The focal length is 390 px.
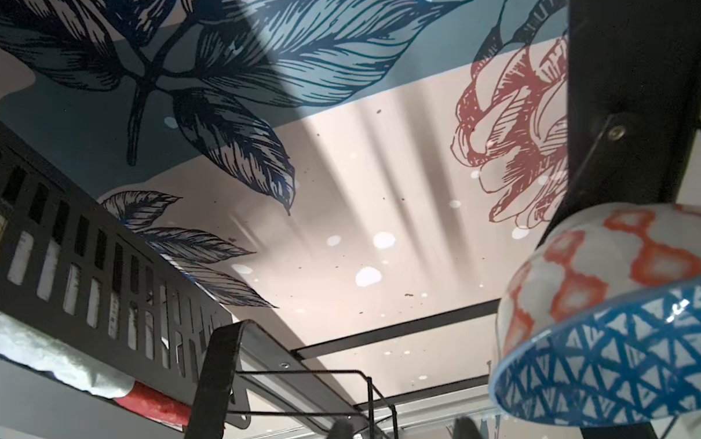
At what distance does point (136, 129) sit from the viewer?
317mm

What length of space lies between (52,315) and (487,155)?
0.973 feet

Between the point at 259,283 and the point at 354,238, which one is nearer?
the point at 354,238

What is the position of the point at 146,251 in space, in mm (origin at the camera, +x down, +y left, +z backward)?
(23, 154, -326)

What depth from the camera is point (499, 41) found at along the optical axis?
0.829 feet

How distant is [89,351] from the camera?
0.217m

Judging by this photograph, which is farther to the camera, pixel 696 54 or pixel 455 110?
pixel 455 110

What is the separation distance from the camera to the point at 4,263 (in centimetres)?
20.0

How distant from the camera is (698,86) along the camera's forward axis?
118mm

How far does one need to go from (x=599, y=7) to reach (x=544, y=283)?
0.081m

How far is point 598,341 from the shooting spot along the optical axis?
17.2cm

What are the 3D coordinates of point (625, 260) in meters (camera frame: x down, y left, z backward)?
(0.011, -0.079, -0.102)

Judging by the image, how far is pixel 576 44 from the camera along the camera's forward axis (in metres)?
0.116

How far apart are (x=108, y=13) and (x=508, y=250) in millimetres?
382

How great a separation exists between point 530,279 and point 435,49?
186 millimetres

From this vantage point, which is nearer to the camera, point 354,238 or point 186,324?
point 186,324

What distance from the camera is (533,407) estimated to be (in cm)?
16.0

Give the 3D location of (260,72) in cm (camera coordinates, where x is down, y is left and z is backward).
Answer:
(-9.6, 6.1, -28.1)

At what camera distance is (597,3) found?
10.7cm

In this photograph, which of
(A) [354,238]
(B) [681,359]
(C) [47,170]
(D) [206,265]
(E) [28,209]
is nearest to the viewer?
(B) [681,359]

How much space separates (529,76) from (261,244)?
286 millimetres

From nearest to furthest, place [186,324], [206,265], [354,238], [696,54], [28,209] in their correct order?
[696,54] → [28,209] → [186,324] → [354,238] → [206,265]

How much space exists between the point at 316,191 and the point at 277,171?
0.037 metres
